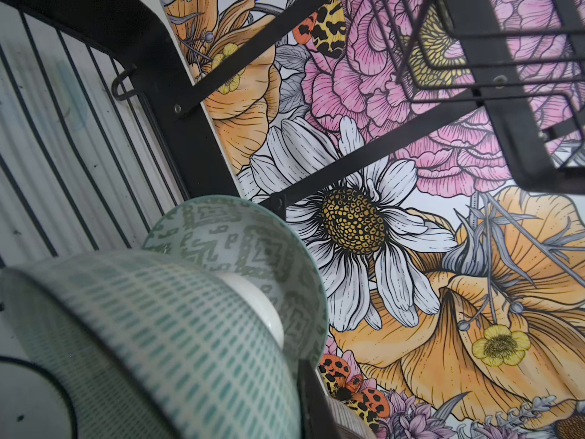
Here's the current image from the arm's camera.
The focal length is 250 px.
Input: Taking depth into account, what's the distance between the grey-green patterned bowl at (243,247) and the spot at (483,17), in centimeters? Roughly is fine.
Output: 18
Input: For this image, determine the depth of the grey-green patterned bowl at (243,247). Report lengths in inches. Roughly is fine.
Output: 7
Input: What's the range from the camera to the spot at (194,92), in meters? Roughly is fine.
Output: 0.19
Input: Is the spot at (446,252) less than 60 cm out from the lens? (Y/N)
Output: Y.
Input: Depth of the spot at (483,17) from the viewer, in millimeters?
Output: 136
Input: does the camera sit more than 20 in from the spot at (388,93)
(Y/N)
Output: N.
